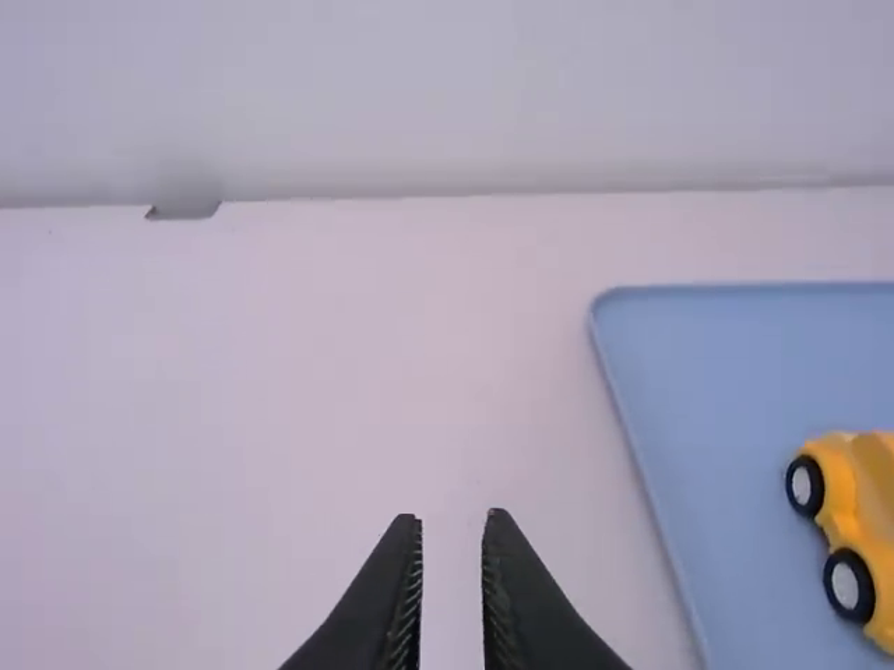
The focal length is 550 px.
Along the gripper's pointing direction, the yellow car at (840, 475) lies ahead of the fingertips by 12.2 centimetres.
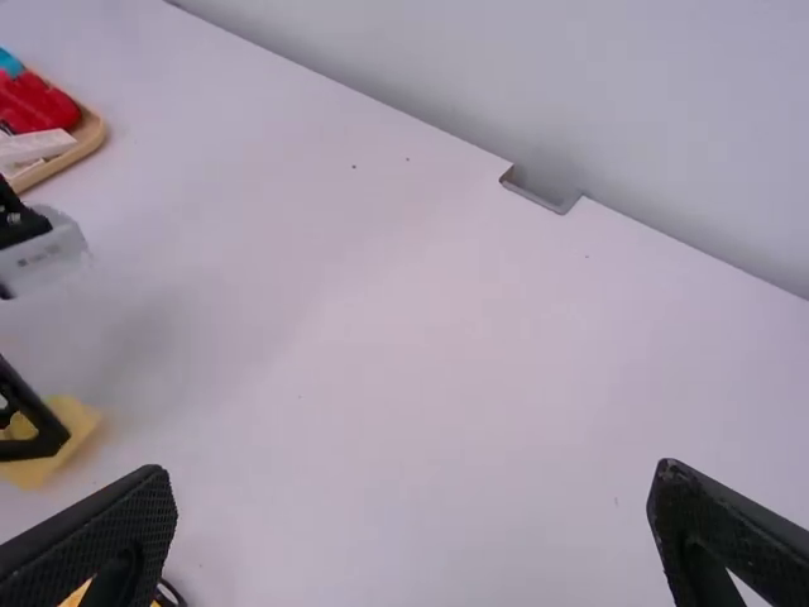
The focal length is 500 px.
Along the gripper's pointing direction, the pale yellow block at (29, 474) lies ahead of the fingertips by 13.6 centimetres.
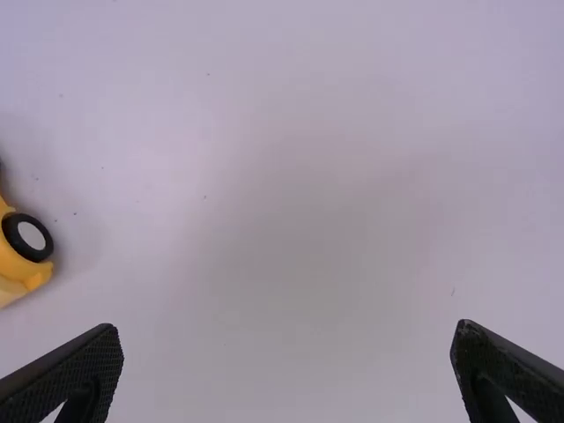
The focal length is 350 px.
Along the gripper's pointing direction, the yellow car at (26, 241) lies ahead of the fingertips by 7.4 centimetres.
